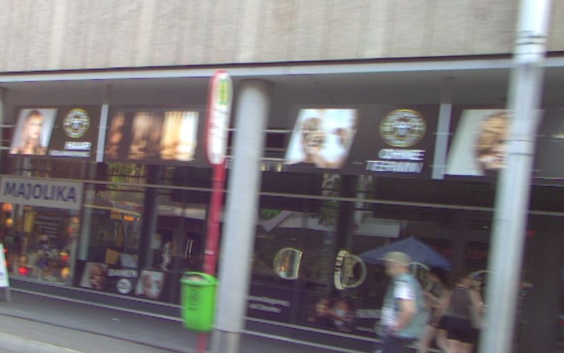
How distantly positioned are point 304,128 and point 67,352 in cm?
430

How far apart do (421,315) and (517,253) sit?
4.31 feet

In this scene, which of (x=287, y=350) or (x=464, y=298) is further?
(x=287, y=350)

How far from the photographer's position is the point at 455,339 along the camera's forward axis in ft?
30.5

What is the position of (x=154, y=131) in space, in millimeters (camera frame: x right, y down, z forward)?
(-1979, -675, 9960)

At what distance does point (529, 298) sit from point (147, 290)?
6949mm

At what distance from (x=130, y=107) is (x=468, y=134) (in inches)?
194

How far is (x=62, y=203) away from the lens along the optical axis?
14141mm

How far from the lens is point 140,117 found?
1008 cm

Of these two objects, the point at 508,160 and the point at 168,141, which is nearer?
the point at 508,160

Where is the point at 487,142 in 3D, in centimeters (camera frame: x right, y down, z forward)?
(238, -35, 848)

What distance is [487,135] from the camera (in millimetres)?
8487

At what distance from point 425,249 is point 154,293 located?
769 cm

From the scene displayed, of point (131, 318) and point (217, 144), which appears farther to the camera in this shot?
point (131, 318)

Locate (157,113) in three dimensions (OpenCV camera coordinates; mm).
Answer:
(-1940, -946, 10009)

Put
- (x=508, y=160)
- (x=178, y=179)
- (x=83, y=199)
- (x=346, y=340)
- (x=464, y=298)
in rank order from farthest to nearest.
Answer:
(x=178, y=179), (x=83, y=199), (x=346, y=340), (x=464, y=298), (x=508, y=160)

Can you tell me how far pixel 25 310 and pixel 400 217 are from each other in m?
10.4

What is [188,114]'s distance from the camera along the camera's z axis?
982cm

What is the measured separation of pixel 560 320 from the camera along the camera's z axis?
35.3 feet

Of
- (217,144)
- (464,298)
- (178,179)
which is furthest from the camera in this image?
(178,179)

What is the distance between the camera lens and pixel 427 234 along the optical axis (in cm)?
1765

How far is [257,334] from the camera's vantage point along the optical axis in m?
12.2

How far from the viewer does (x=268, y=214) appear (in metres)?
19.0
